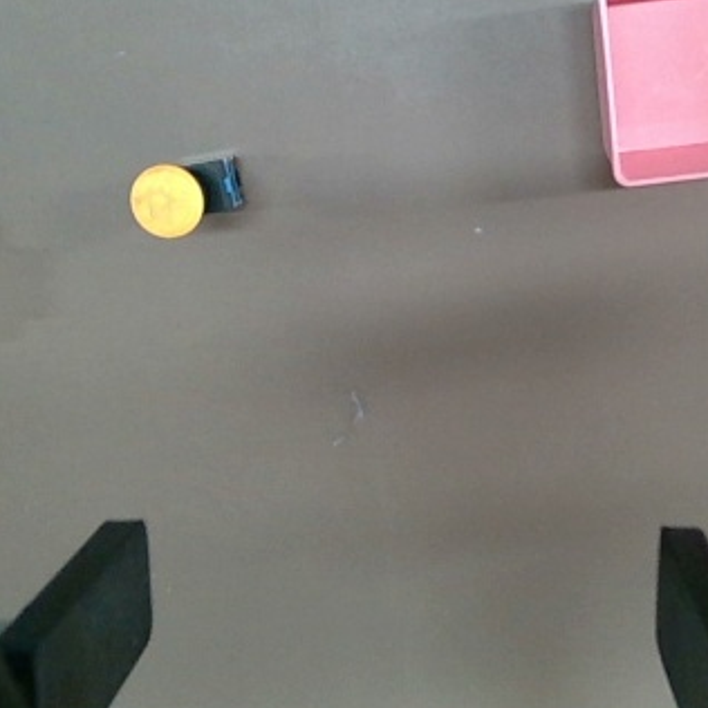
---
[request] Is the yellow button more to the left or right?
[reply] Left.
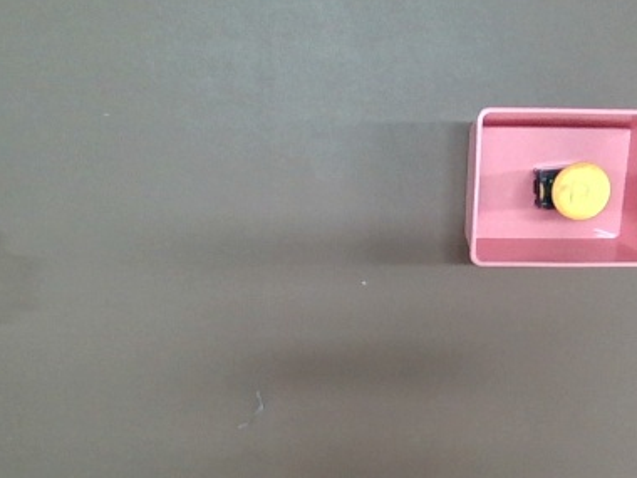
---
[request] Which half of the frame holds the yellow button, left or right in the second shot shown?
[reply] Right.
